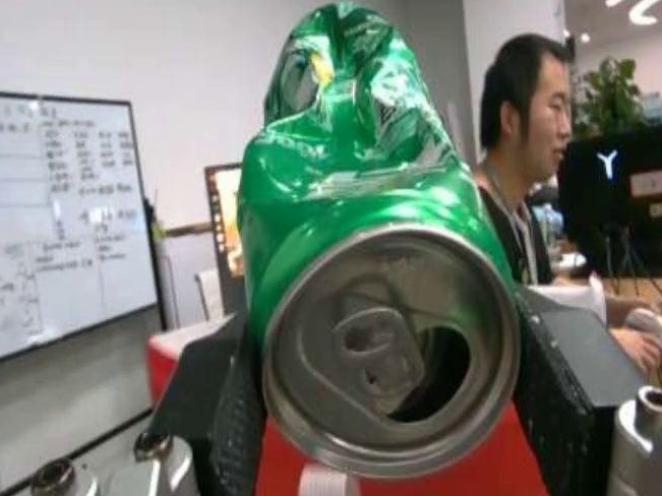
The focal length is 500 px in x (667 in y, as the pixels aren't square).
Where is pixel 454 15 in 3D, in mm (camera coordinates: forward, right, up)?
(5788, 1426, 2006)

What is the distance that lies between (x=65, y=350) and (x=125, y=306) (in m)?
0.330

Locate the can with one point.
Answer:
[361,219]

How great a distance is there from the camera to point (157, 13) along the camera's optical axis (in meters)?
3.108

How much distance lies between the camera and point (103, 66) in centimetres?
277.6

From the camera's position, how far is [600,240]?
162.0cm

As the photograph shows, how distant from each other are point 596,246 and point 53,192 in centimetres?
229.6

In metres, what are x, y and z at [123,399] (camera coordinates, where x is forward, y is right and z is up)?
(2.820, -1.189, -0.657)

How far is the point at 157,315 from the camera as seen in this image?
3.037m

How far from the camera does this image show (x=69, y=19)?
262.6 cm

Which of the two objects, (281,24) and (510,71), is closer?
(510,71)

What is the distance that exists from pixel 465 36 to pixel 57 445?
16.692ft

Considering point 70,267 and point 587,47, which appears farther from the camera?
point 587,47

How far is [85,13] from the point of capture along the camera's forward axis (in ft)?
8.872

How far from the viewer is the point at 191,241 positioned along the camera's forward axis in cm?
302.8

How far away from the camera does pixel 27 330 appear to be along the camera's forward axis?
219.4cm

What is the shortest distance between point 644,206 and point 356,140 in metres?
1.742

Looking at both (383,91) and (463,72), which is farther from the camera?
(463,72)
